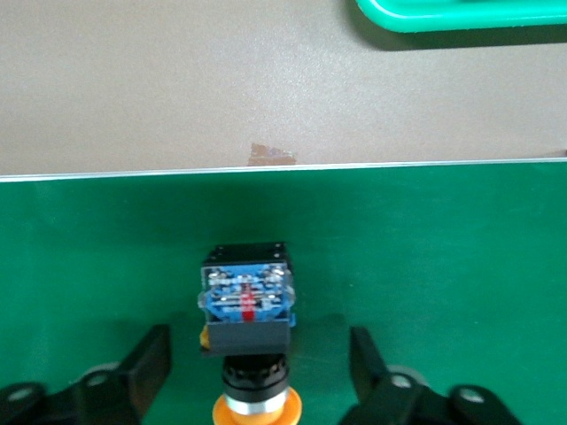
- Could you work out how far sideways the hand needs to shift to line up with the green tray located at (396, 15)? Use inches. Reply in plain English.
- Estimate: 2.7 inches to the right.
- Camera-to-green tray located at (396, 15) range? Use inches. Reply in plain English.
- The green tray located at (396, 15) sits about 6.9 inches away.
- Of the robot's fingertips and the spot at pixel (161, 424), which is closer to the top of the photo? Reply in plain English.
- The robot's fingertips are closer to the top edge than the spot at pixel (161, 424).
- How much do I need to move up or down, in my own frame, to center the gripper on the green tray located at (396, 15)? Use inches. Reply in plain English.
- Nudge it 6.3 inches up.
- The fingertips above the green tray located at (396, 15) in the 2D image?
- No.
